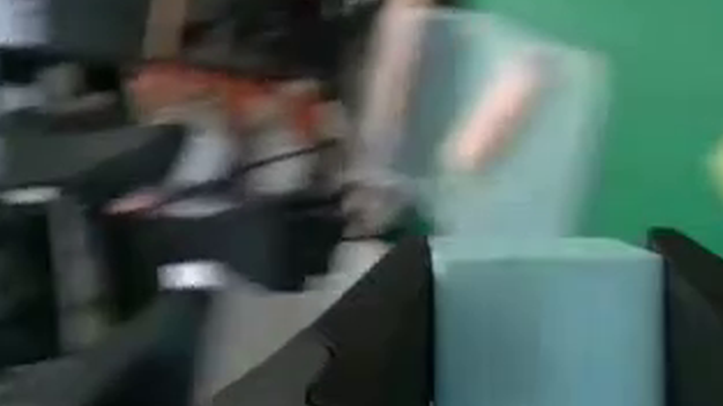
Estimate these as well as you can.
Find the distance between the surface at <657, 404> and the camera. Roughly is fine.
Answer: 9 cm
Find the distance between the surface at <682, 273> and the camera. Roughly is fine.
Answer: 9 cm
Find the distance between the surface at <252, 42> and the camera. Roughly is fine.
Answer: 382 cm
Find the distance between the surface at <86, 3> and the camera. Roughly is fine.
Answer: 396 cm
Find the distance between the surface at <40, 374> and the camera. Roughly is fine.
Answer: 26 cm
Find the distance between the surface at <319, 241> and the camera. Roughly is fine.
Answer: 69 cm
